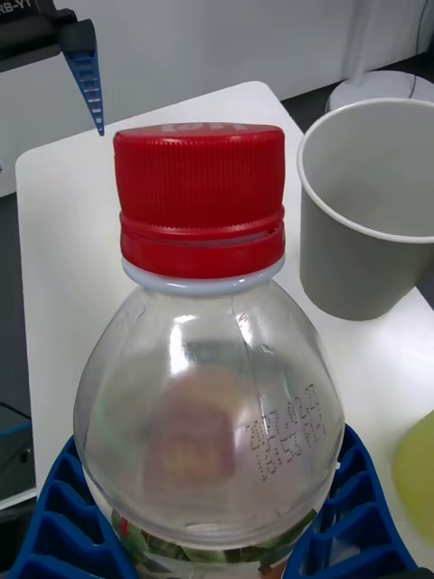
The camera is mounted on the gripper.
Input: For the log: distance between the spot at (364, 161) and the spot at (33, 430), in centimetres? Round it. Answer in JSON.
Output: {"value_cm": 59}
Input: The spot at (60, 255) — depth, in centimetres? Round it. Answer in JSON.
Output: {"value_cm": 65}
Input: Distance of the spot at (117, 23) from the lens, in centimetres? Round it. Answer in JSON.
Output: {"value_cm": 139}
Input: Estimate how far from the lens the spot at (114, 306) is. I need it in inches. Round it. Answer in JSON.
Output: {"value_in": 23}
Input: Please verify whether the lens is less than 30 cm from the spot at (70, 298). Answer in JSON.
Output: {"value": false}
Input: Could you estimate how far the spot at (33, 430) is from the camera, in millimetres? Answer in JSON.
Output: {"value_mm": 494}
